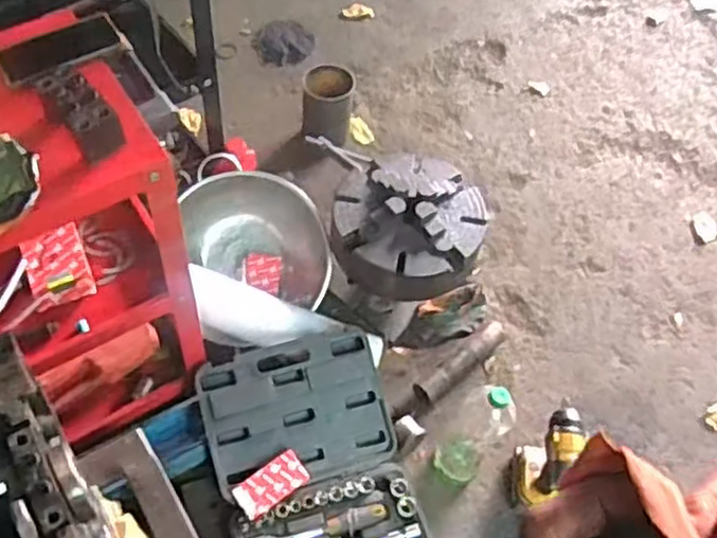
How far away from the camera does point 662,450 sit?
5.191ft

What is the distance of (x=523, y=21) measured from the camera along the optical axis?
7.815ft

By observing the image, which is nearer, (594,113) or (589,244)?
(589,244)

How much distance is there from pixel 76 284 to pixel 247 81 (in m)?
1.016

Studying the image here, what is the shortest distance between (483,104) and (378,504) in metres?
1.174

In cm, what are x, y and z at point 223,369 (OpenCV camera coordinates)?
(-25.2, 18.6, 143.4)

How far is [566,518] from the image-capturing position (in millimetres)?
278

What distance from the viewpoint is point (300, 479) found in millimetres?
1410

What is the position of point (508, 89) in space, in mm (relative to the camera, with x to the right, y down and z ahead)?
(423, -509, 2183)

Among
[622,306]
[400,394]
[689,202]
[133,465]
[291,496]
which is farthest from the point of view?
[689,202]

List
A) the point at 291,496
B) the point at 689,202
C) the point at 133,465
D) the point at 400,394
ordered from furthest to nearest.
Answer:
1. the point at 689,202
2. the point at 400,394
3. the point at 291,496
4. the point at 133,465

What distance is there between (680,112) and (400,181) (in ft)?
3.504

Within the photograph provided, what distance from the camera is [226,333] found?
4.902ft

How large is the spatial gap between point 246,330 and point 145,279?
10.90 inches

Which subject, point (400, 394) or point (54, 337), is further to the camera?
point (400, 394)

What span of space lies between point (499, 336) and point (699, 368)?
1.452ft

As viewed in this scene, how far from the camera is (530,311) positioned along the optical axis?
1754mm

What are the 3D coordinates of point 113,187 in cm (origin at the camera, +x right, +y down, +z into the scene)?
(-30.2, -10.0, 92.8)

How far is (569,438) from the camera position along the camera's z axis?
4.337 ft

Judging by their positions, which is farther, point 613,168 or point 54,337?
point 613,168

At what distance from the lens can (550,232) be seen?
74.54 inches

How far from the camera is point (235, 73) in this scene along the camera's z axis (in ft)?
6.778

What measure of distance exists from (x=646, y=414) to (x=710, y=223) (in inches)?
23.60
